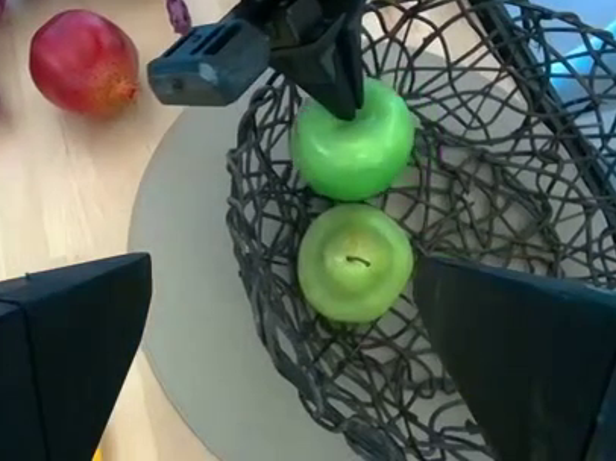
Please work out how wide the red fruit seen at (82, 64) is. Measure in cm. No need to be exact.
Best guess: 8 cm.

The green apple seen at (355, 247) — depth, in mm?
That's 287 mm.

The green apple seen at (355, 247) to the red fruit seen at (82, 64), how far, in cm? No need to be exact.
Best guess: 23 cm.

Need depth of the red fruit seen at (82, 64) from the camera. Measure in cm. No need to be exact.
35 cm from the camera.

